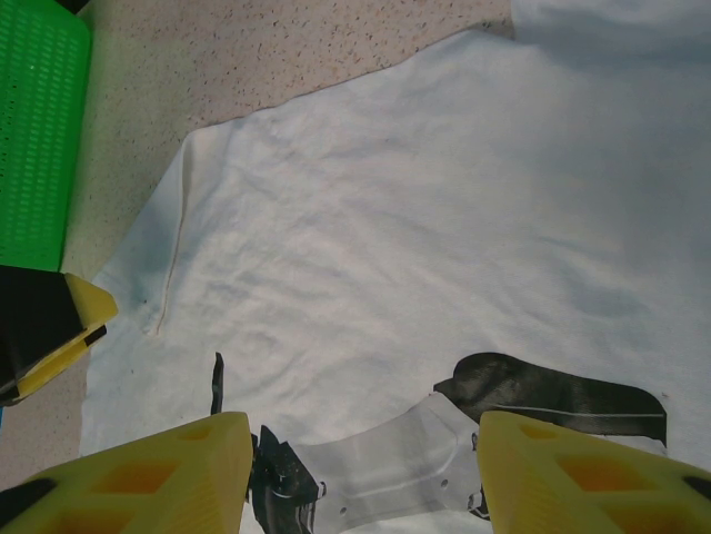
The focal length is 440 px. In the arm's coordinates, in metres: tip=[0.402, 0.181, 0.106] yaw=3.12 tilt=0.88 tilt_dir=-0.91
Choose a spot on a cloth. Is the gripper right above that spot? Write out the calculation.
Cloth: at (490, 194)
Where the gripper would land: (509, 395)
Error right in the image: about -0.002 m
Error up in the image: about 0.080 m
Image right, in the arm's axes = (cos(yaw), sin(yaw)) = (cos(3.12), sin(3.12)) = (-1.000, 0.022)
Image up, in the arm's axes = (-sin(yaw), cos(yaw)) = (-0.022, -1.000)
Move = error right * image right + error up * image up = -0.002 * (-1.000, 0.022) + 0.080 * (-0.022, -1.000) = (0.000, -0.080) m
New position = tip + move = (0.402, 0.181) + (0.000, -0.080) = (0.402, 0.101) m
Distance to move = sqrt(0.000^2 + (-0.080)^2) = 0.080 m
Lined up (within 0.02 m)? 0.080 >= 0.02, so no
